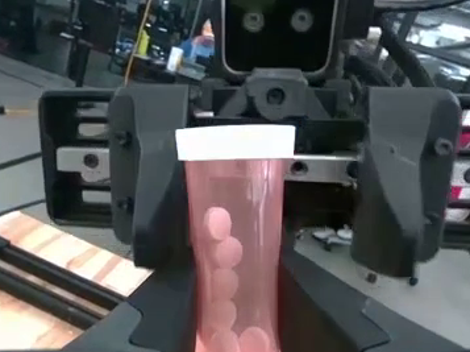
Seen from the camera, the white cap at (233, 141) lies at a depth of 9 cm.
